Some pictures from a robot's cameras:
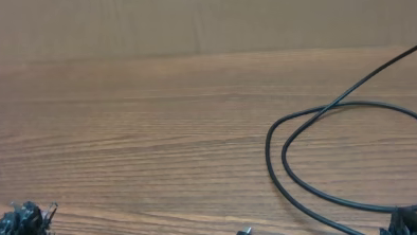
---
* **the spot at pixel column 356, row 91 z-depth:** 46.4 cm.
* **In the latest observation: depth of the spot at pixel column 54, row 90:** 60.6 cm.
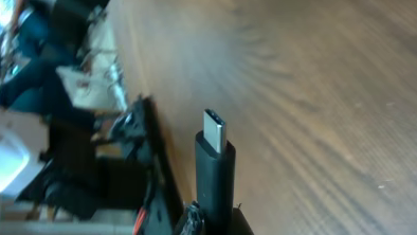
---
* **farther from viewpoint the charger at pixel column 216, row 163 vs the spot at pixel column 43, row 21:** The spot at pixel column 43, row 21.
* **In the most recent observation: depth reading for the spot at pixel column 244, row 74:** 37.9 cm.
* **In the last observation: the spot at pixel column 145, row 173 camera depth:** 42.3 cm.
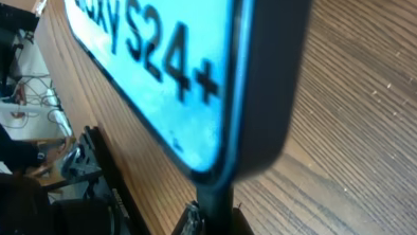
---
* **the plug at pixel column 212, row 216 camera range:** 8.1 cm.
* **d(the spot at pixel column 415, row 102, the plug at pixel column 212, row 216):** 19.7 cm.
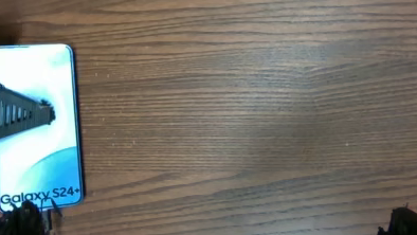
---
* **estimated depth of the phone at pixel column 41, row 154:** 34.8 cm.
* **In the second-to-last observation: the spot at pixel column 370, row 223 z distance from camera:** 23.4 cm.
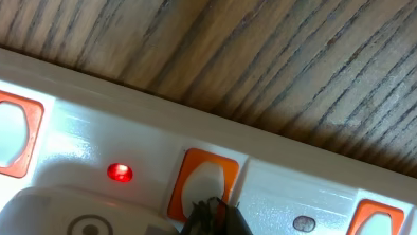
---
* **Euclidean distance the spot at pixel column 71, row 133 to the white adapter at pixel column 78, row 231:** 2.7 cm.
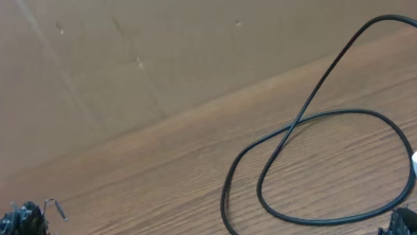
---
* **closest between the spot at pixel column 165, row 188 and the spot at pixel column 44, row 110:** The spot at pixel column 165, row 188.
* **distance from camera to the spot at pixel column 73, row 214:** 51.1 cm.
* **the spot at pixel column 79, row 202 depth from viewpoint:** 53.3 cm.
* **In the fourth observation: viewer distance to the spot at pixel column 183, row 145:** 32.6 cm.
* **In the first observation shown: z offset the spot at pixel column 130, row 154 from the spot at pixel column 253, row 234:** 11.9 cm.
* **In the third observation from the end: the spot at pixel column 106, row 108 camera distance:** 34.1 cm.
